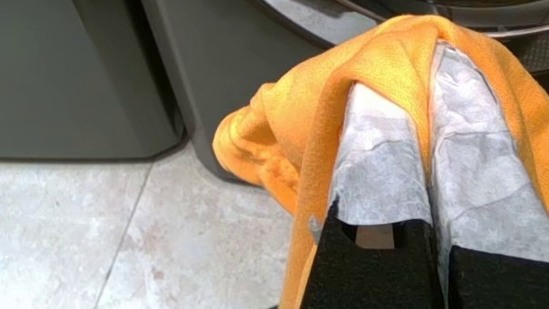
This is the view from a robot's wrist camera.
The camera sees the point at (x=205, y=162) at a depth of 89.3 centimetres.
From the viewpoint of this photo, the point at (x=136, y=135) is 87.8 centimetres away.
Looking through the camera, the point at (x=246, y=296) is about 80.9 centimetres away.
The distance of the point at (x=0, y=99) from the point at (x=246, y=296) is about 41.0 centimetres.
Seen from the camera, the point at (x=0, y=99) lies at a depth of 83.5 centimetres.
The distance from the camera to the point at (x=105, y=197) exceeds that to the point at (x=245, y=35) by 28.9 centimetres.
